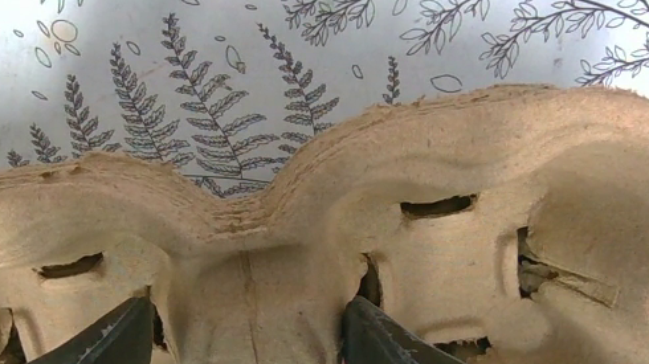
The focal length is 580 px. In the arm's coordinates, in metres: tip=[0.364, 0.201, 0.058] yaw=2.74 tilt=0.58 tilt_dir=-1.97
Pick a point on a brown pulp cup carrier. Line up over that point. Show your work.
Brown pulp cup carrier: at (529, 203)
Where the gripper would land: (244, 309)
Gap right in the image ≈ 0.071 m
Gap up in the image ≈ 0.028 m
Image right, in the arm's axes = (cos(yaw), sin(yaw)) = (cos(2.74), sin(2.74)) = (-0.920, 0.391)
Image up, in the arm's axes = (-sin(yaw), cos(yaw)) = (-0.391, -0.920)
Move = gap right × image right + gap up × image up = 0.071 × (-0.920, 0.391) + 0.028 × (-0.391, -0.920) = (-0.076, 0.002) m
New position = tip + move = (0.364, 0.201) + (-0.076, 0.002) = (0.288, 0.203) m
Length of the move = √((-0.076)² + 0.002²) = 0.076 m
Lined up already (within 0.02 m)? 0.076 ≥ 0.02, so no
